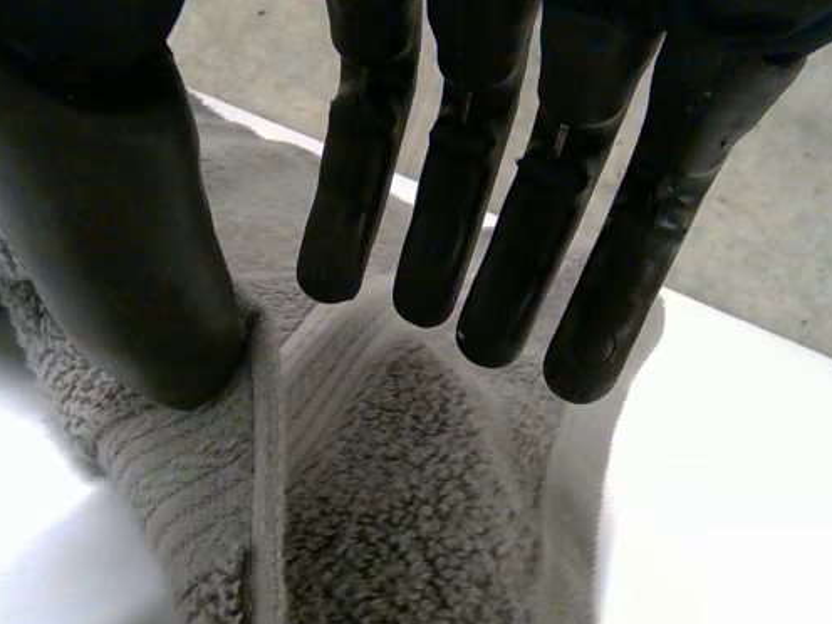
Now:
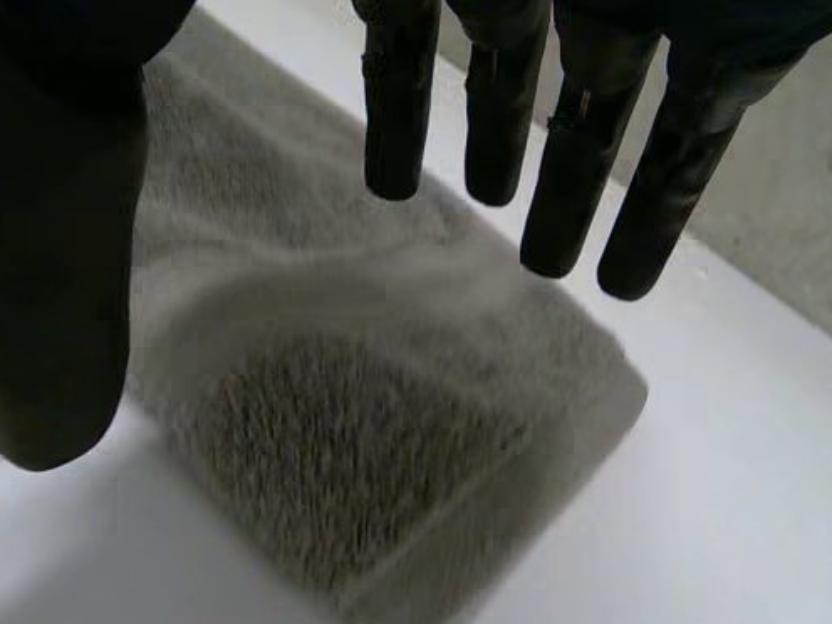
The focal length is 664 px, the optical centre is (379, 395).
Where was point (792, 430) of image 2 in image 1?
out of view
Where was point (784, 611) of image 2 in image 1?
out of view
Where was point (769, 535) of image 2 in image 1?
out of view
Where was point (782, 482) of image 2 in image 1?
out of view
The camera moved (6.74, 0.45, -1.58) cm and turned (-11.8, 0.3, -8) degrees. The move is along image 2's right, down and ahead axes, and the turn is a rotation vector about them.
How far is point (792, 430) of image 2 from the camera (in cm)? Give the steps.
Match in image 1: out of view, so can't triangulate
Estimated depth ≈ 42.4 cm
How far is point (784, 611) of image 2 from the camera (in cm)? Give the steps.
Match in image 1: out of view, so can't triangulate
Estimated depth ≈ 32.7 cm
